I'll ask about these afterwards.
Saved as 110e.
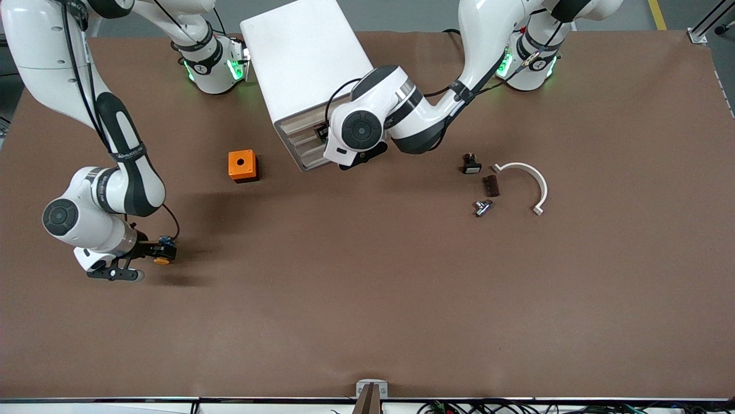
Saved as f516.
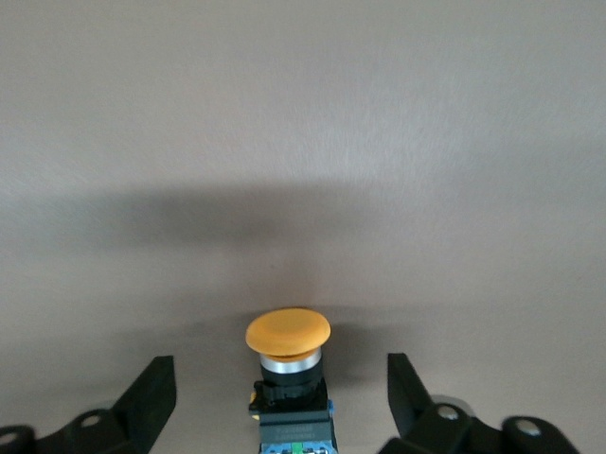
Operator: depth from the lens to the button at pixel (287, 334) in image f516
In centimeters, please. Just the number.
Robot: 16.7
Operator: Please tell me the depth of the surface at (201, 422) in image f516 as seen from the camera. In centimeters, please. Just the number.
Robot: 19.3
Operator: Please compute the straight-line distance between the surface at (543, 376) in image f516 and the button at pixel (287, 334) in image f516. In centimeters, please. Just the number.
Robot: 13.9
